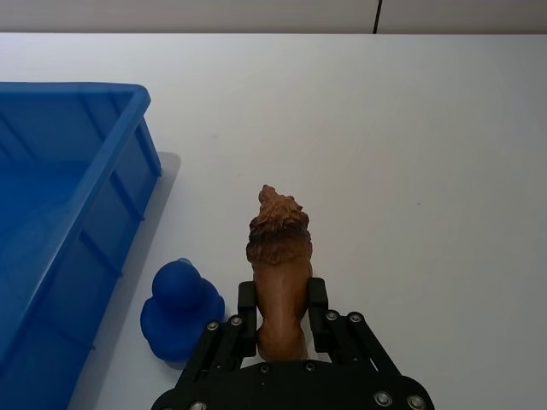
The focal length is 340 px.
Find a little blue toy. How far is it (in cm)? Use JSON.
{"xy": [185, 302], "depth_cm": 17.5}
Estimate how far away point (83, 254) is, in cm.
18.5
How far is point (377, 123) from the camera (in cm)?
32.7
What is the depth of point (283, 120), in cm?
33.4
